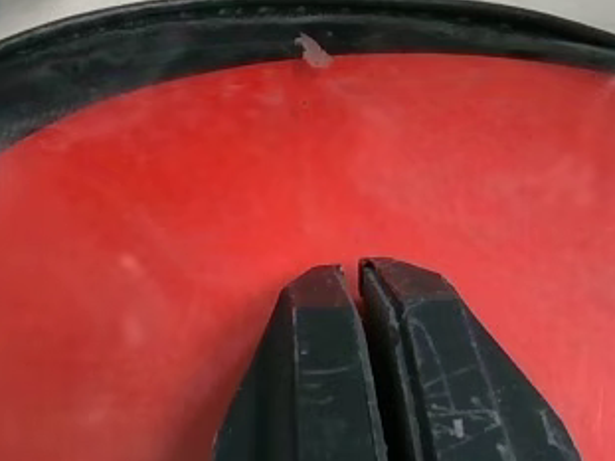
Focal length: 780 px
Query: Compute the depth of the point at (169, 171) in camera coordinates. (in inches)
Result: I'd estimate 4.7 inches.
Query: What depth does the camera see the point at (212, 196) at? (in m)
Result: The depth is 0.117 metres.
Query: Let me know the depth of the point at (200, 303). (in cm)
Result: Roughly 10.7 centimetres.
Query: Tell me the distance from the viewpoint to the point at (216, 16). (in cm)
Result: Approximately 13.0 centimetres.
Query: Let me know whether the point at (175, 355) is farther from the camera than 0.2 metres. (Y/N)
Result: N
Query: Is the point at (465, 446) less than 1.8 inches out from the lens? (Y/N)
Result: N
